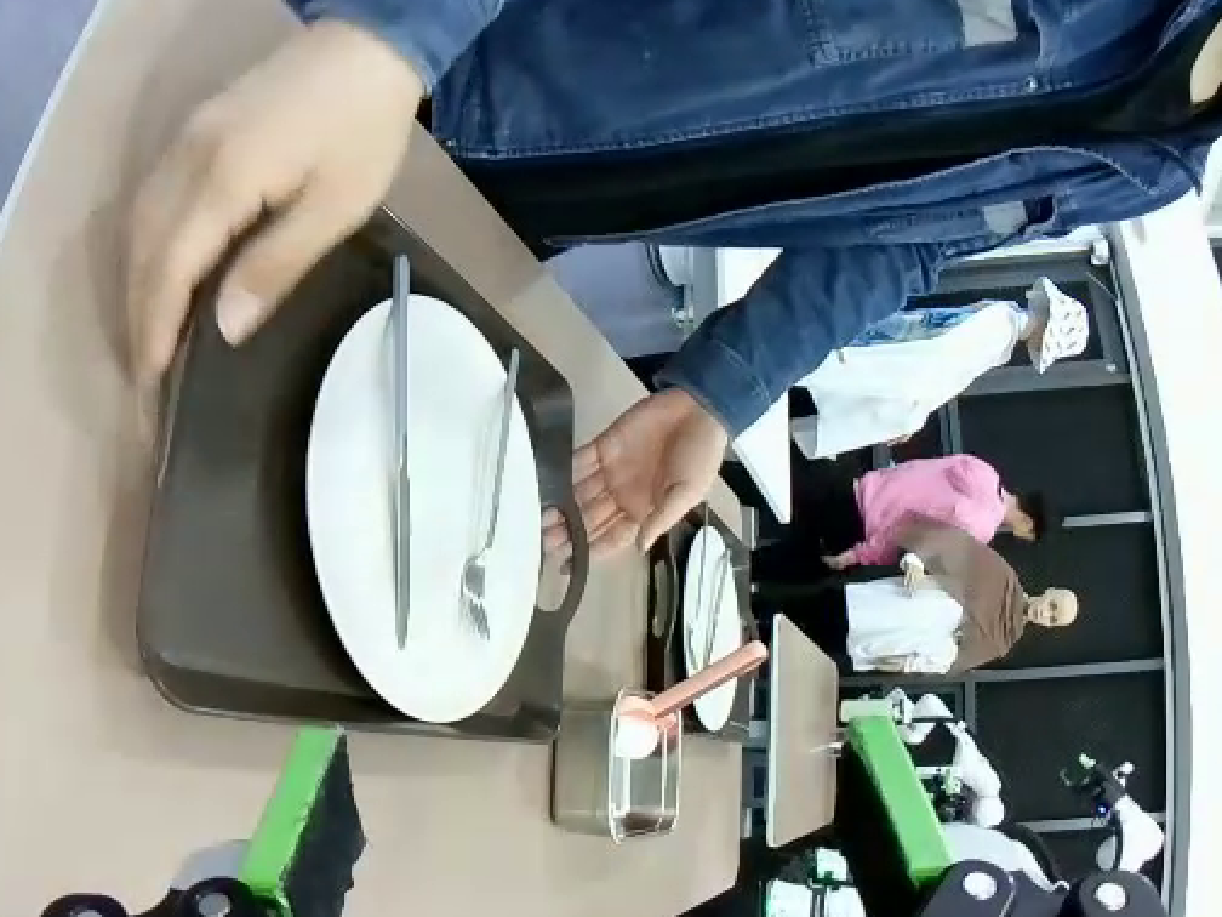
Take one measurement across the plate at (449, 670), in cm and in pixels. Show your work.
True size ~ 25.2 cm
Edge pixels: (423, 297), (423, 719)
Size in the image = 719 - 297 = 422 px
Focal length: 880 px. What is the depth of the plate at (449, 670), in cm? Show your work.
Distance = focal length * true size / size in the image = 880 * 25.2 / 422 = 52.5 cm
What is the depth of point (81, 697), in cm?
30.4
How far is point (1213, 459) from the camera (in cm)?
364.1
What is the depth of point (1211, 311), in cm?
382.3
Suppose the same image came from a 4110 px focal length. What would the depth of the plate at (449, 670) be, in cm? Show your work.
Distance = focal length * true size / size in the image = 4110 * 25.2 / 422 = 245.4 cm
